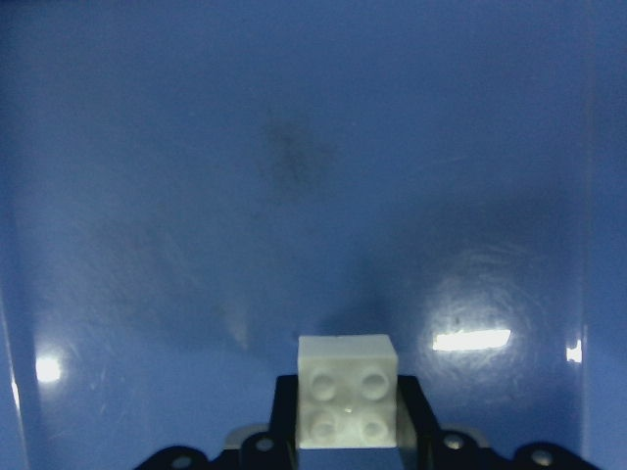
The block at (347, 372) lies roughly 16 millimetres from the fingertips.
